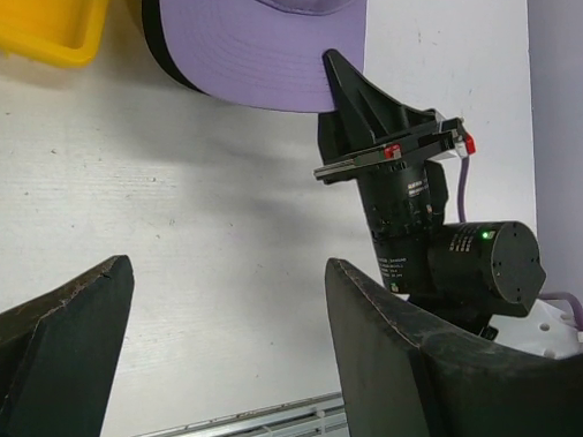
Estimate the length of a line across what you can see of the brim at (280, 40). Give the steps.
Actual size: about 16.4 cm
Opposite edges: (159, 6), (362, 64)
Size in the image = sqrt((362 - 159)^2 + (64 - 6)^2) = 211 px
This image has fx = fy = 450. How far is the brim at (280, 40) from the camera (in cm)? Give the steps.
Depth = focal length * actual size / size in the image = 450 * 16.4 / 211 = 35.0 cm
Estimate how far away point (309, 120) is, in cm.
53.9
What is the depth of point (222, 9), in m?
0.317
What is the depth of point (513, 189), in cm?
73.1
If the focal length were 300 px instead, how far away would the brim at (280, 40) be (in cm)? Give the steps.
Depth = focal length * actual size / size in the image = 300 * 16.4 / 211 = 23.3 cm
